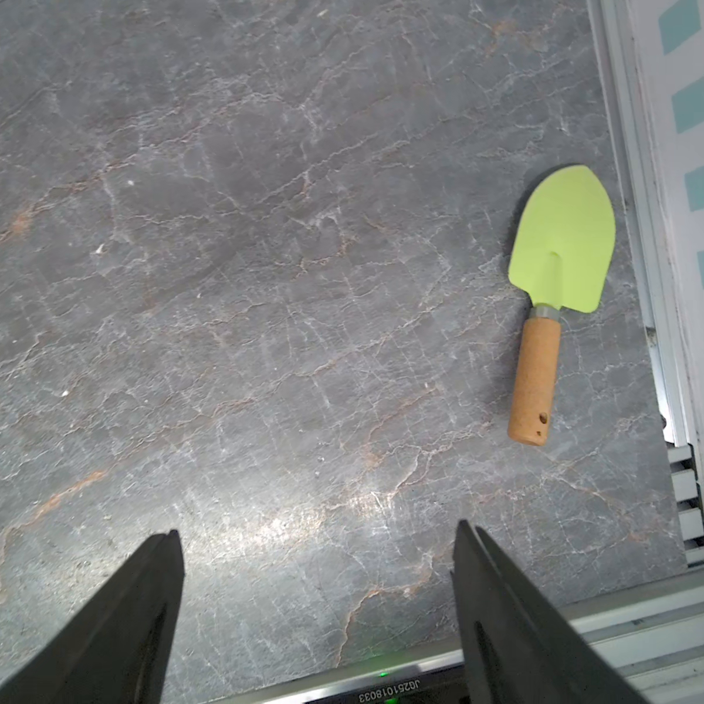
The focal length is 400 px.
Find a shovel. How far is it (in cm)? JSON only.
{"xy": [567, 228], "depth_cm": 28.3}
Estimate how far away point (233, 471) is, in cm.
27.7
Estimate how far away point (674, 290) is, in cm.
33.8
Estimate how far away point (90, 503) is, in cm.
27.1
